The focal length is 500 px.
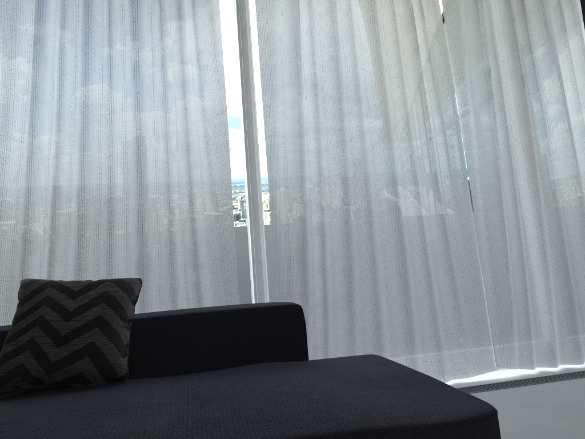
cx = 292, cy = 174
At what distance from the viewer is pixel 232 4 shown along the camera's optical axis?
114 inches

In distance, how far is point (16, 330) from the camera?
157cm

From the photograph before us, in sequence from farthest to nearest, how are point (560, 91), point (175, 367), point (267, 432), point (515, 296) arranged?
point (560, 91) → point (515, 296) → point (175, 367) → point (267, 432)

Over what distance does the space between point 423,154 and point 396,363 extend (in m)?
1.38

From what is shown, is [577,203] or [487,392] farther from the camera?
[577,203]

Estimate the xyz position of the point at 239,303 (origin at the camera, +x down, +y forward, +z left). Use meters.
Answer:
(0.66, 2.57, 0.27)

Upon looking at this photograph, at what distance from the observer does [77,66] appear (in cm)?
258

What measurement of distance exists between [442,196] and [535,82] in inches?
36.9

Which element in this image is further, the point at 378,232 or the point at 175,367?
the point at 378,232

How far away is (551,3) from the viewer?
3.16 metres

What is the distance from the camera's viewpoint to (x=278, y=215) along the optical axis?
2546 mm

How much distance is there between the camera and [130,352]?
1737mm

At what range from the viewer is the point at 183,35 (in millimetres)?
2641

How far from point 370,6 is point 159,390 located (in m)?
2.27

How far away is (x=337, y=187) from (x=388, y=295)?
24.2 inches

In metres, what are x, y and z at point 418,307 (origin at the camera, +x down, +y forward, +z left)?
(0.69, 2.62, -0.65)

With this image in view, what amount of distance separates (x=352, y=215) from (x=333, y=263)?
0.87 feet

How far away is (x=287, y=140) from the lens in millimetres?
2664

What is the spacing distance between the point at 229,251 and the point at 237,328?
2.35 ft

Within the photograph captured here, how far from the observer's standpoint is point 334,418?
108cm

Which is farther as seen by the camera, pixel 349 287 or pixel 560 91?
pixel 560 91

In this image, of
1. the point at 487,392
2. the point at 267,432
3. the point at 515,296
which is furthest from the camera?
the point at 515,296

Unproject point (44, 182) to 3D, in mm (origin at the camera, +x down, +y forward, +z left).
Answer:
(39, 2433, 1194)
